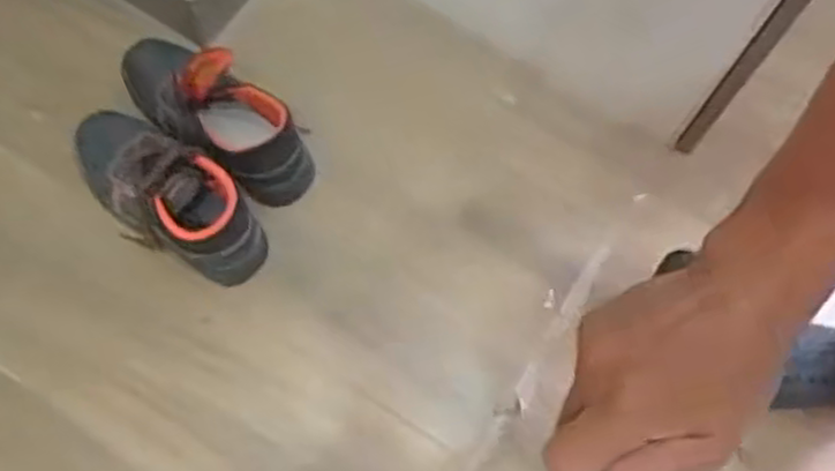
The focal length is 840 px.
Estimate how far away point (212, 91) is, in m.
0.942
